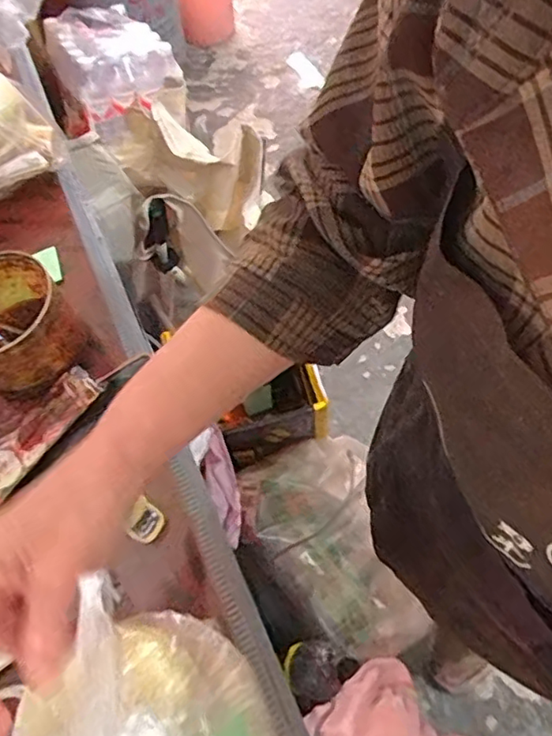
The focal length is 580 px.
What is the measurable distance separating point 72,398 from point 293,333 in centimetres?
25.4

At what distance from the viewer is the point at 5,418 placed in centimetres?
54.2

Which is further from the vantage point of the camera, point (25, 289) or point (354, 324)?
point (25, 289)

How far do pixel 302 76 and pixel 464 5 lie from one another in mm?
1810

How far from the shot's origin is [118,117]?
1118mm

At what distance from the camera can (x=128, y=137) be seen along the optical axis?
1097 millimetres

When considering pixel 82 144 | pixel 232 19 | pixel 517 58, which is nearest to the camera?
pixel 517 58

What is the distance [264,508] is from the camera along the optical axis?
37.31 inches

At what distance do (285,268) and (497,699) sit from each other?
972 mm

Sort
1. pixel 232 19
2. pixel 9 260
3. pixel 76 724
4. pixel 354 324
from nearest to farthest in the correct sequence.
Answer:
1. pixel 76 724
2. pixel 354 324
3. pixel 9 260
4. pixel 232 19

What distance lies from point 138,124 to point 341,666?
0.985 meters

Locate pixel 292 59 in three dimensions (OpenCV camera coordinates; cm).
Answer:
(5.3, -101.1, 176.4)

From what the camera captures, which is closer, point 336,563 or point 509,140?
point 509,140

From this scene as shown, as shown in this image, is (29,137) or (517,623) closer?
(517,623)

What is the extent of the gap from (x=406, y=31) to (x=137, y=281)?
2.728 feet

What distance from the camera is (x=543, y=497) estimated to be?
0.225 metres

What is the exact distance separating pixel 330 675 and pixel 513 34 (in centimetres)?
86.5

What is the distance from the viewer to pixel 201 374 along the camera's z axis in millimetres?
345

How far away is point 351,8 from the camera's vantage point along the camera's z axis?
5.838 feet

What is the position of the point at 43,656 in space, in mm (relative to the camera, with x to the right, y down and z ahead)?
(-107, 130, 300)

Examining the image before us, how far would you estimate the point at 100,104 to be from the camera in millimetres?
1126

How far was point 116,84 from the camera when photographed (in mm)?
1124

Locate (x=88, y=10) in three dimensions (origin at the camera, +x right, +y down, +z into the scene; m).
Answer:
(-0.432, -0.816, 1.228)
